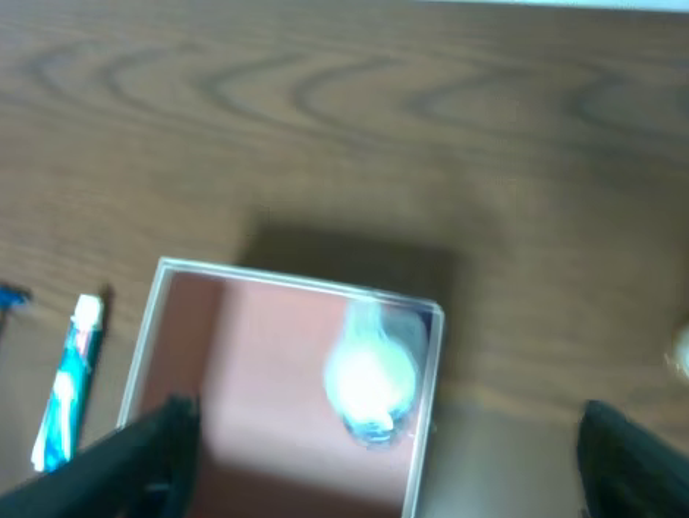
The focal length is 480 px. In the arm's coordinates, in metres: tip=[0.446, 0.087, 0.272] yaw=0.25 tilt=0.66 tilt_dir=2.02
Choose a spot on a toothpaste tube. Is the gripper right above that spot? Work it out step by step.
Toothpaste tube: at (59, 433)
Spot straight below the gripper: (442, 387)
Offset right in the picture ≈ -0.314 m
Offset up in the picture ≈ -0.043 m
Picture right, in the arm's axes = (cos(yaw), sin(yaw)) = (cos(0.25), sin(0.25)) = (0.969, 0.247)
Picture up, in the arm's axes = (-sin(yaw), cos(yaw)) = (-0.247, 0.969)
Move = offset right · picture right + offset up · picture up = -0.314 · (0.969, 0.247) + (-0.043) · (-0.247, 0.969) = (-0.294, -0.119) m
Goal = tip + move = (0.446, 0.087) + (-0.294, -0.119) = (0.152, -0.032) m
Distance to move = √((-0.294)² + (-0.119)²) = 0.317 m
Lined up (within 0.02 m)? 0.317 ≥ 0.02, so no
